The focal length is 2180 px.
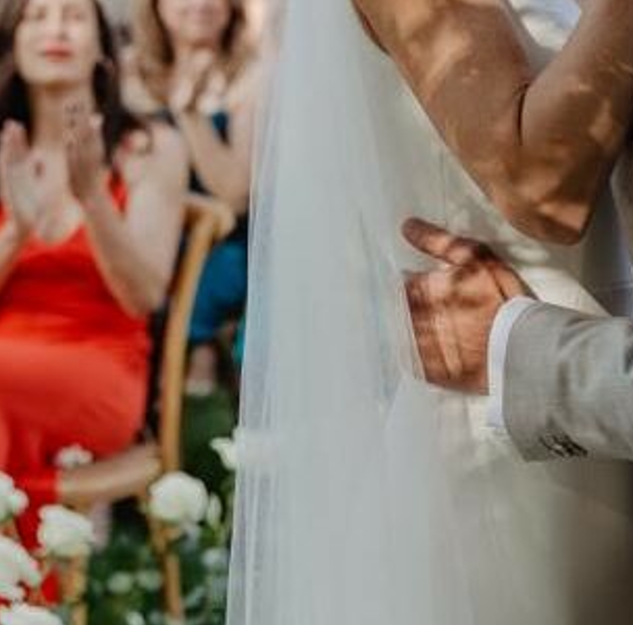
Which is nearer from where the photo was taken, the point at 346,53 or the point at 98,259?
the point at 346,53

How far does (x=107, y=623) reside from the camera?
4.62 m

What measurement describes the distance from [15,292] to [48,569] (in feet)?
4.00

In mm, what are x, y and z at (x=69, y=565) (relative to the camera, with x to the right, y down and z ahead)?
(-533, 546, 4717)

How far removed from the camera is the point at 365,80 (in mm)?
2689

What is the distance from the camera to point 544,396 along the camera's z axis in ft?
7.54

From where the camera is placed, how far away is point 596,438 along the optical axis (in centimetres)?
225

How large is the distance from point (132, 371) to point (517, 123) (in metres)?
3.31

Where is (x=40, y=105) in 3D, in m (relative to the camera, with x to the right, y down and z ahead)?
(-0.73, -0.55, 5.81)

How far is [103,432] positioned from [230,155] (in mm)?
1640

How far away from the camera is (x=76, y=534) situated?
4.02 m

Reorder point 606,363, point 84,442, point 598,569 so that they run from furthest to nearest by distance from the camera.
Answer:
point 84,442
point 598,569
point 606,363

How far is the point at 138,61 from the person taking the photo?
24.0ft

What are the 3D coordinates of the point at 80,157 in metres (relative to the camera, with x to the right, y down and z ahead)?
(-0.59, -0.39, 5.43)

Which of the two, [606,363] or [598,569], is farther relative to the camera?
[598,569]

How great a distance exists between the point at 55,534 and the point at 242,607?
1085 mm

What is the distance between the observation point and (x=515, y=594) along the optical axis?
2.70 m

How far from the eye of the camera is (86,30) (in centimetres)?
577

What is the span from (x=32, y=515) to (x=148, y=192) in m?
0.91

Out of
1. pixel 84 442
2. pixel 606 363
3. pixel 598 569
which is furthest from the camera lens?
pixel 84 442

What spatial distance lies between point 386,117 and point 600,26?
44cm

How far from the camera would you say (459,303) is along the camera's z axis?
2.54 meters

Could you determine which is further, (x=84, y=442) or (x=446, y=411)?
(x=84, y=442)
